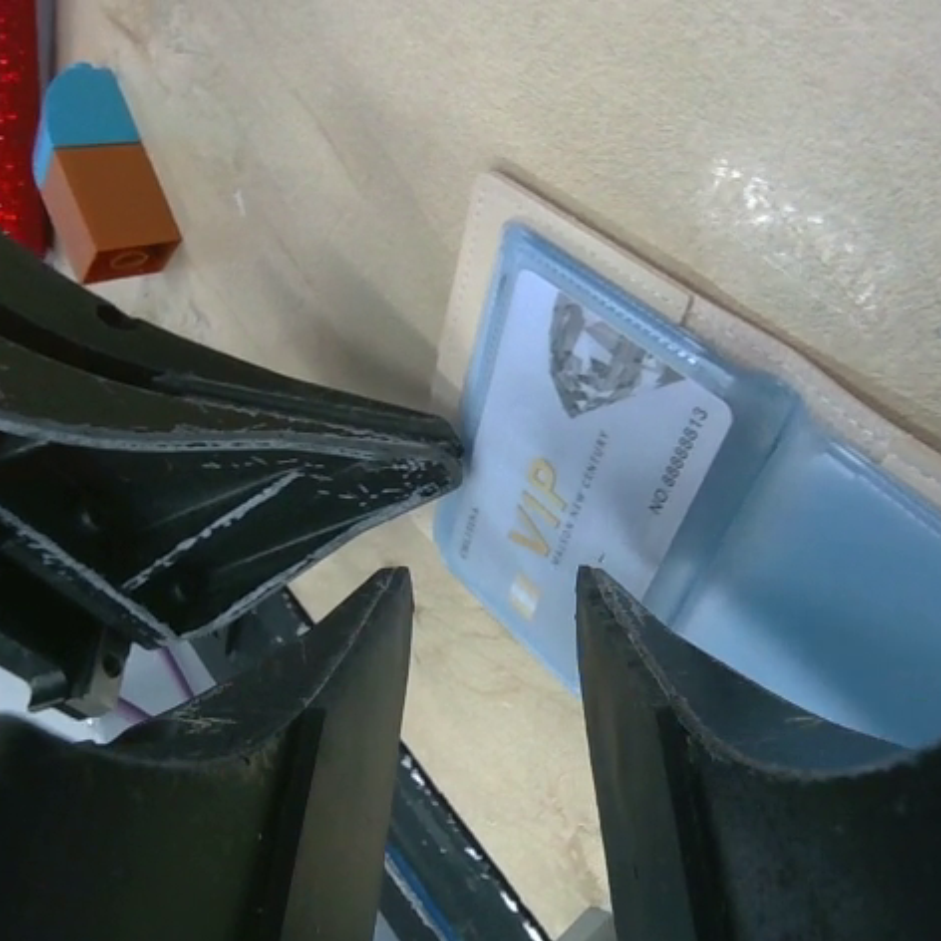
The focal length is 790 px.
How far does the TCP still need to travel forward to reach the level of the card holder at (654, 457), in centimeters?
1.8 cm

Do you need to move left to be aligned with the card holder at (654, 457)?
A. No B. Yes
A. No

